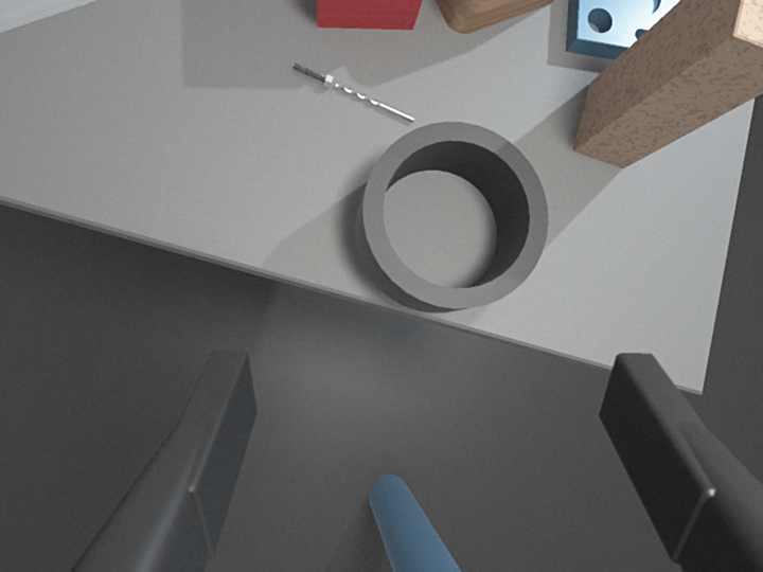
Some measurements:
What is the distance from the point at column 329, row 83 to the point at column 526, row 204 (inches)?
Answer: 5.3 inches
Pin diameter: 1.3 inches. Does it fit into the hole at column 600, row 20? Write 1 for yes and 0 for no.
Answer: 0
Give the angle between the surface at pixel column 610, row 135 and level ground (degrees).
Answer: 90 degrees
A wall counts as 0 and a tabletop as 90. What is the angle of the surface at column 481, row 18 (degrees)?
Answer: 0 degrees
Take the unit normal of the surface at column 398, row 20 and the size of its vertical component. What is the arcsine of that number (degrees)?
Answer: 0 degrees
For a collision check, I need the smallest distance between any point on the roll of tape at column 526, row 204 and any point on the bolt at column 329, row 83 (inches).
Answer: 2.3 inches
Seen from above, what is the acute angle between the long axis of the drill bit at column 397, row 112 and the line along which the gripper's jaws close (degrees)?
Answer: 22 degrees
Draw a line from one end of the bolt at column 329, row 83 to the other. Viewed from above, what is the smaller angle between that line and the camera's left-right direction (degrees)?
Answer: 21 degrees
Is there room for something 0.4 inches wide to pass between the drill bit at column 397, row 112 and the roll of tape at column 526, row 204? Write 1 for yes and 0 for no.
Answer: 1
